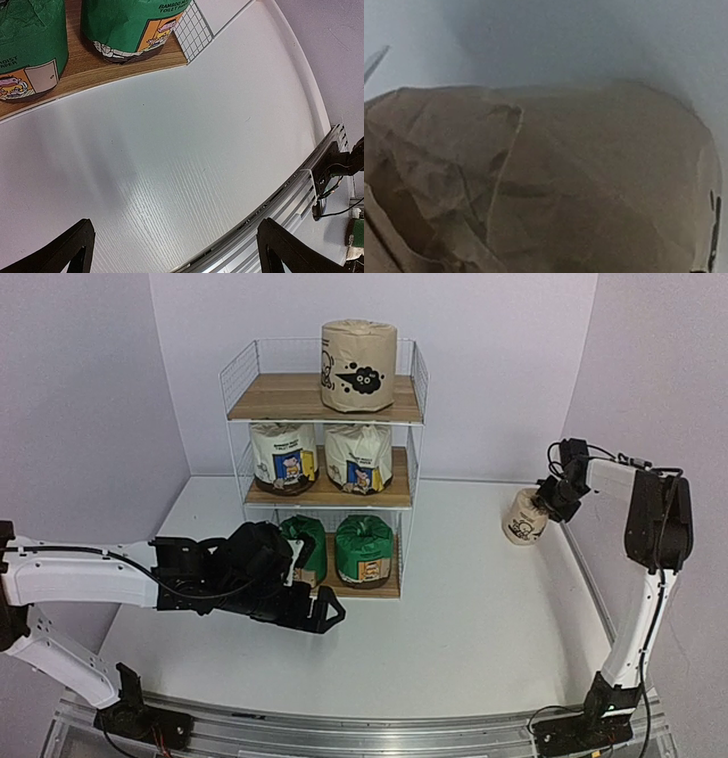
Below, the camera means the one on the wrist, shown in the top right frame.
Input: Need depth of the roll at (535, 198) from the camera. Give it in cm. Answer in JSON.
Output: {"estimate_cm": 7.4}
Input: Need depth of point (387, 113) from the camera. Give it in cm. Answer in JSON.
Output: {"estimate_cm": 8.6}
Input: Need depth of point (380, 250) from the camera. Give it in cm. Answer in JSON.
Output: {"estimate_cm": 7.9}
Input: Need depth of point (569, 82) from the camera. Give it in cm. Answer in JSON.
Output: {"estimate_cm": 19.1}
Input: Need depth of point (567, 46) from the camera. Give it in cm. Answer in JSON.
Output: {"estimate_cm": 19.0}
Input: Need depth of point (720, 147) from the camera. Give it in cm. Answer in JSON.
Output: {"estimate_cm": 16.6}
